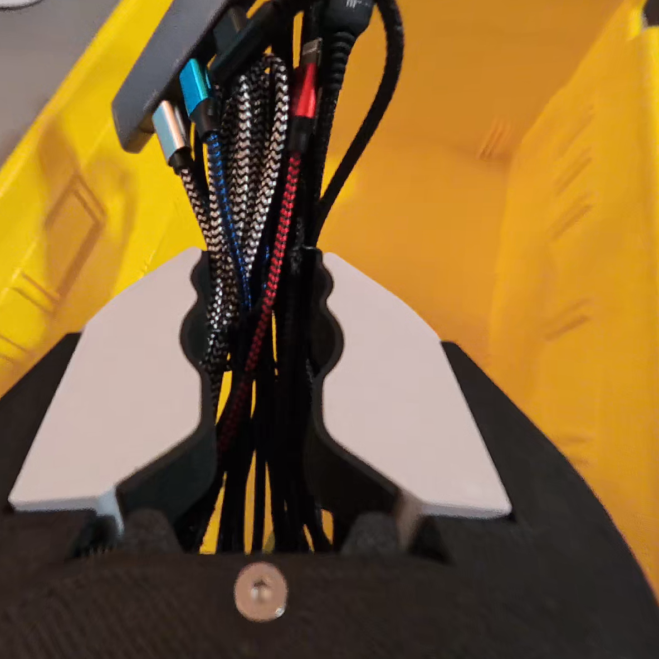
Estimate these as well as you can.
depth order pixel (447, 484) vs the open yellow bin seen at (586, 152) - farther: The open yellow bin seen at (586, 152).
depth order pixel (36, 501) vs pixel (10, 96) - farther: Pixel (10, 96).
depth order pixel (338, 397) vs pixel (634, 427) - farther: Pixel (634, 427).
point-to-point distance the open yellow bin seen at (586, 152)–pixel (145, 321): 19 cm.
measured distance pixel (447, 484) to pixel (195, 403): 4 cm.
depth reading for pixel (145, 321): 9 cm.
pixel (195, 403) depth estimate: 8 cm.
